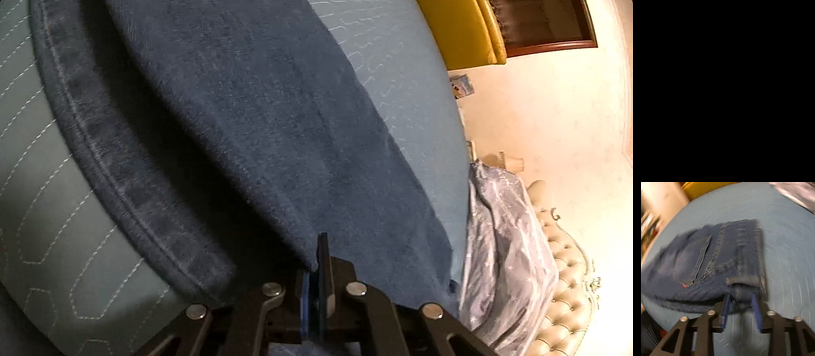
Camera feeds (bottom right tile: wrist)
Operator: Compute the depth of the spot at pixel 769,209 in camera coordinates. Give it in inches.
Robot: Around 10.5 in
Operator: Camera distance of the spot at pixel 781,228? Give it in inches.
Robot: Around 7.9 in
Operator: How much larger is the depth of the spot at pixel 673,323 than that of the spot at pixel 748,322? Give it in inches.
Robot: Around 1.9 in
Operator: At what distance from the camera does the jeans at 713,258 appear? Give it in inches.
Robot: Around 7.1 in
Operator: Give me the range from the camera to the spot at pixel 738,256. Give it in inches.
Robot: Around 6.3 in
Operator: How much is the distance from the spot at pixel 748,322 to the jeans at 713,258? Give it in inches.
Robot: Around 5.3 in
